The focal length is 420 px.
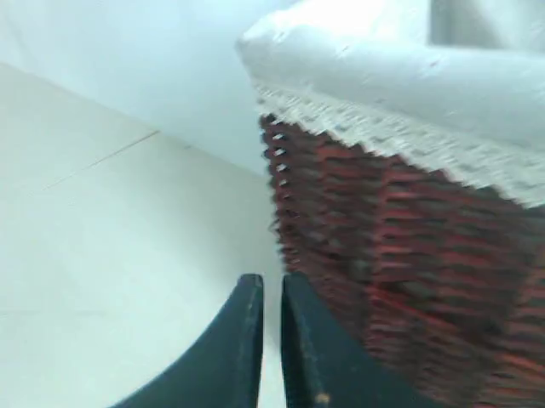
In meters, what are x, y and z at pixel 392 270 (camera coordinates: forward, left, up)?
(0.270, -0.078, -0.053)

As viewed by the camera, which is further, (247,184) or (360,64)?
(247,184)

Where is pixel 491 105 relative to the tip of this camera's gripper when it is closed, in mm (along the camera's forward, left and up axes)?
(50, -89, 65)

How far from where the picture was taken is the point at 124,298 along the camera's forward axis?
0.571 m

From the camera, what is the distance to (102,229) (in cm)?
69.6

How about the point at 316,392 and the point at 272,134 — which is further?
the point at 272,134

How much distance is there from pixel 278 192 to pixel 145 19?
0.606m

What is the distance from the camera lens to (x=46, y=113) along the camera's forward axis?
110.6 centimetres

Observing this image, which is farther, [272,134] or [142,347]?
[142,347]

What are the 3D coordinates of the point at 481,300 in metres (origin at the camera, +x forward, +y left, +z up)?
(0.237, -0.118, -0.063)

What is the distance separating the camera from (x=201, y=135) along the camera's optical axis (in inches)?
33.33

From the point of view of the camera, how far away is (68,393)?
470 millimetres

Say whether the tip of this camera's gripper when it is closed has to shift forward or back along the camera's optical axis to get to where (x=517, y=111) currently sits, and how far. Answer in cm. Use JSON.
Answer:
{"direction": "forward", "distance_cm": 4.4}

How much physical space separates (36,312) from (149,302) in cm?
15.5

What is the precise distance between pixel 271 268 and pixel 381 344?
10.73 inches

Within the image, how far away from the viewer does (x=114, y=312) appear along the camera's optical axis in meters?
0.554

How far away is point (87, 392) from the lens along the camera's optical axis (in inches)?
18.43

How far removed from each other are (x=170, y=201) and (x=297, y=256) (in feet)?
1.459

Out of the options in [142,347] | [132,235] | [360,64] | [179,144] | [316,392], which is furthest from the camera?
[179,144]

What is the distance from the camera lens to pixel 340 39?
8.67 inches

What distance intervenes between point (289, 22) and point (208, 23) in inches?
18.12

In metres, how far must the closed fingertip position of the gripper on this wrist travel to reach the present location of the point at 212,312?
0.441

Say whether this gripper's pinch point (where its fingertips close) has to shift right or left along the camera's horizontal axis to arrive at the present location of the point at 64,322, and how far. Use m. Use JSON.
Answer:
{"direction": "left", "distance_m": 0.268}

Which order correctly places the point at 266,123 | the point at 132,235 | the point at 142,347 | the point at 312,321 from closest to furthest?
the point at 312,321 < the point at 266,123 < the point at 142,347 < the point at 132,235

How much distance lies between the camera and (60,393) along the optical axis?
47.1cm

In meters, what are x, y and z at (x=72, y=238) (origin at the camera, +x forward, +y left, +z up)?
(0.685, 0.322, -0.082)

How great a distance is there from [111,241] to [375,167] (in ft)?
1.792
